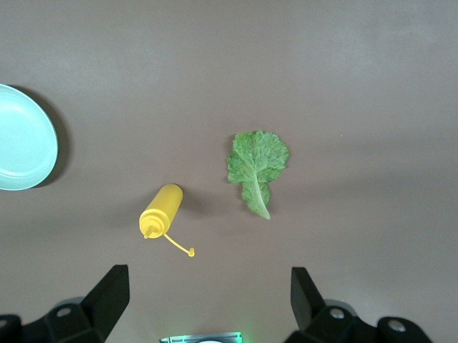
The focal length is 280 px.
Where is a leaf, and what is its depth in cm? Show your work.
Position in the image: (258, 157)
Edges: (244, 199), (266, 132)
Span in pixels = sqrt((266 - 244)^2 + (199 - 132)^2) = 71 px
Actual span ≈ 13.7 cm
Distance = focal length * actual span / span in pixels = 280 * 13.7 / 71 = 54.0 cm
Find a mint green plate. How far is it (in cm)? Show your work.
Position in the image: (27, 132)
Edges: (28, 97), (28, 188)
Span in pixels = 188 - 97 = 91 px
Actual span ≈ 17.2 cm
Distance = focal length * actual span / span in pixels = 280 * 17.2 / 91 = 52.9 cm
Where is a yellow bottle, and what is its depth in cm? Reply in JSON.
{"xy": [156, 218], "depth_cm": 41.6}
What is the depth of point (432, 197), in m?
0.569
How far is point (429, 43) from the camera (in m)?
0.487
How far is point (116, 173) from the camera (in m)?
0.548
